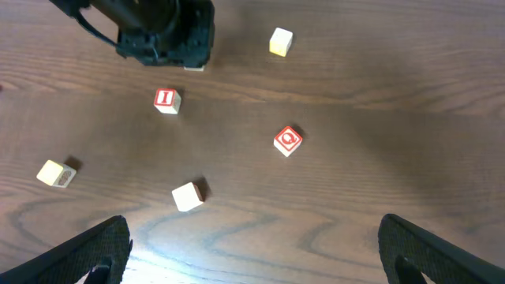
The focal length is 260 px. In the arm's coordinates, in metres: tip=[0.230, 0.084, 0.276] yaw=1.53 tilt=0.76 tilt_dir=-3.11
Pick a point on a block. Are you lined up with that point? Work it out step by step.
Block: at (288, 139)
Where the gripper would land, going straight down: (263, 229)
Gap right in the picture ≈ 0.037 m
Gap up in the picture ≈ 0.125 m
Picture right, in the arm's axes = (cos(yaw), sin(yaw)) = (cos(1.53), sin(1.53)) = (0.041, 0.999)
Picture up, in the arm's axes = (-sin(yaw), cos(yaw)) = (-0.999, 0.041)
Move = gap right × picture right + gap up × picture up = 0.037 × (0.041, 0.999) + 0.125 × (-0.999, 0.041) = (-0.123, 0.042) m
Goal = tip + move = (0.230, 0.084) + (-0.123, 0.042) = (0.107, 0.126) m
Length of the move = √((-0.123)² + 0.042²) = 0.130 m
Lined up (within 0.02 m)? 0.130 ≥ 0.02, so no
